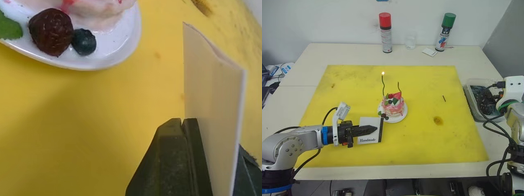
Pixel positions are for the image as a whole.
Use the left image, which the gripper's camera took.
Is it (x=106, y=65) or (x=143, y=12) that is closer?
(x=106, y=65)

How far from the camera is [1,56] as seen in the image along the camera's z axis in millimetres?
134

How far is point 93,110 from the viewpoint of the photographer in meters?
0.150

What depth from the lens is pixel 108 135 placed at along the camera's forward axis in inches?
5.83

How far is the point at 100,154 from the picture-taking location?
0.140 meters

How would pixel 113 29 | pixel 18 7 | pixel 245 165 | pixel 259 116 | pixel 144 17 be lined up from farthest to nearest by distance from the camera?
pixel 259 116 > pixel 144 17 > pixel 113 29 > pixel 18 7 > pixel 245 165

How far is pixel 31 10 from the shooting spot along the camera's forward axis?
0.416 feet

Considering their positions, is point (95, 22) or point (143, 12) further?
point (143, 12)

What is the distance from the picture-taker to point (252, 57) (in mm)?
330

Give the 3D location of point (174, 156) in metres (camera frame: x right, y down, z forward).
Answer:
(0.010, 0.014, 0.067)

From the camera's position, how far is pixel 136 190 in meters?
0.063

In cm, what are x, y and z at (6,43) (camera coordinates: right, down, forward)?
(-4.8, -2.1, 11.6)

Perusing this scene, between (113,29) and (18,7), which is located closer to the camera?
(18,7)

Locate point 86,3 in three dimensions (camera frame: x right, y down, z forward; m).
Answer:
(-0.019, -0.041, 0.128)

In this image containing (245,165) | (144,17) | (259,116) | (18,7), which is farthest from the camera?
(259,116)

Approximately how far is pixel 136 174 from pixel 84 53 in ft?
0.261

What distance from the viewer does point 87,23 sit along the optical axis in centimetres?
13.9

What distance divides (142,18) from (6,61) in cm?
10.5

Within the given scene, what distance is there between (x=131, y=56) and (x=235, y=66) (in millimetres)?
130

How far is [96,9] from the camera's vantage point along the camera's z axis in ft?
0.435

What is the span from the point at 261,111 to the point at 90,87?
210mm

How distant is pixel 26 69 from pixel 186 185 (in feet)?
0.338
